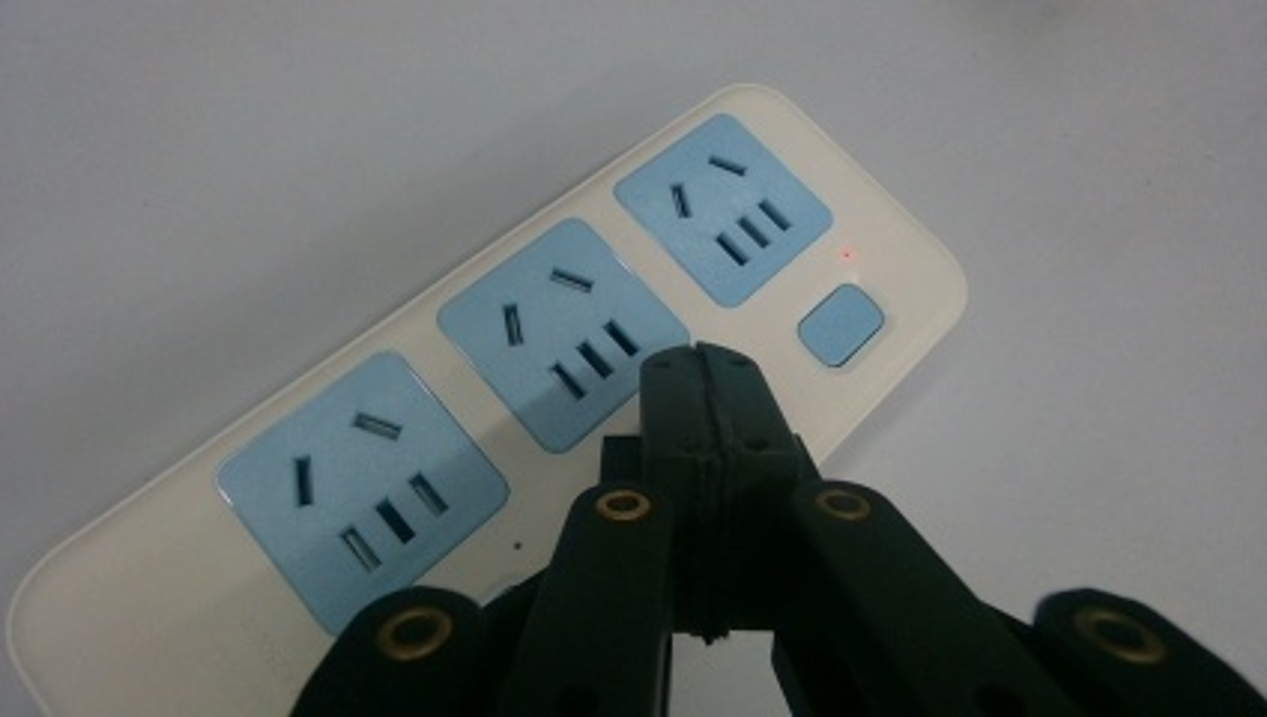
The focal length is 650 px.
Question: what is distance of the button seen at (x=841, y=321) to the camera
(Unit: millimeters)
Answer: 125 millimeters

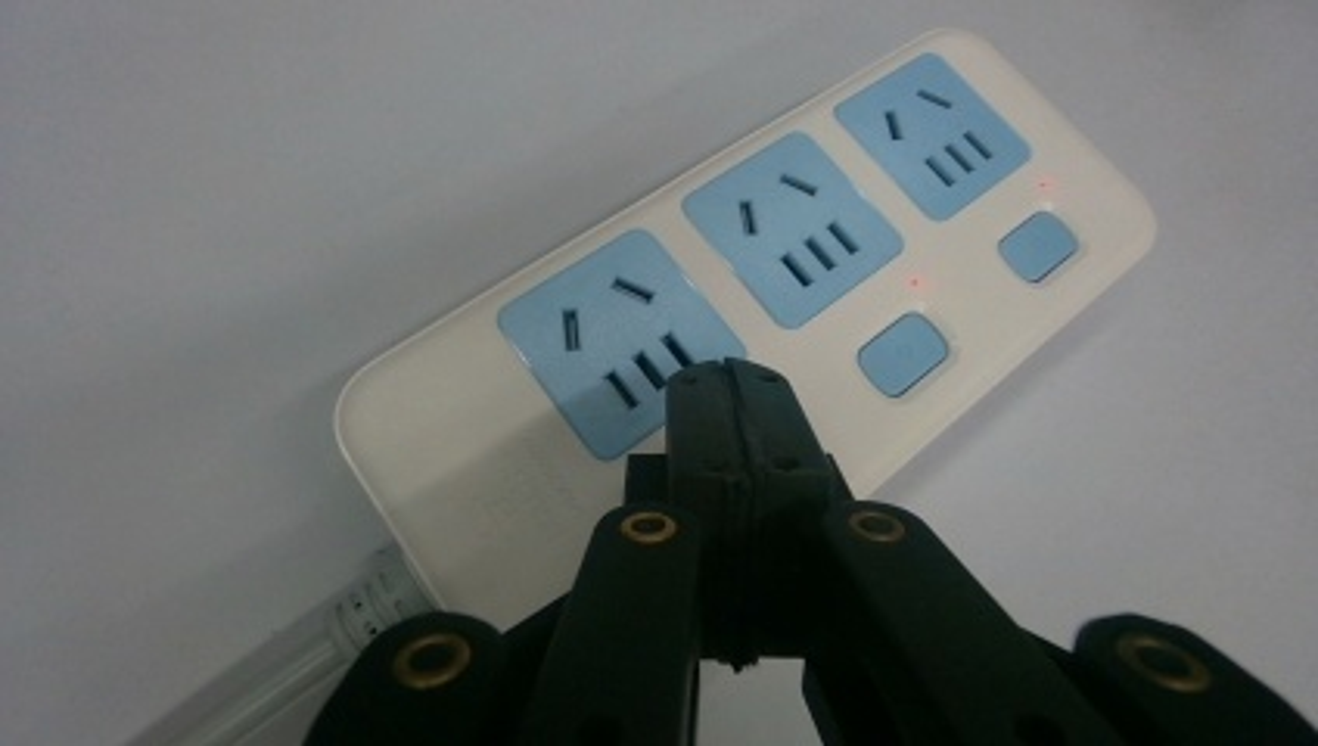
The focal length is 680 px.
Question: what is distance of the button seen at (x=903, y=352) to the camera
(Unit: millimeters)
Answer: 127 millimeters

